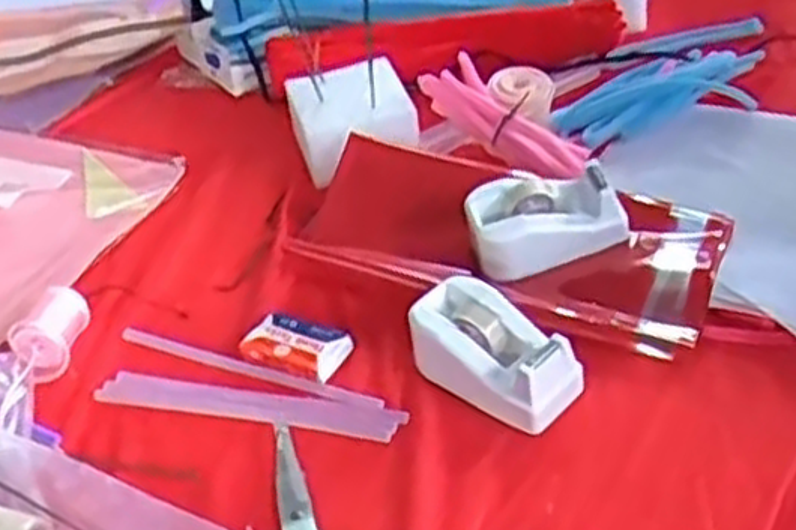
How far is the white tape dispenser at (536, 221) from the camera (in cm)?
66.2
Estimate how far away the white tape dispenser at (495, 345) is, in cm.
59.6
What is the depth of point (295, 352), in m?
0.624
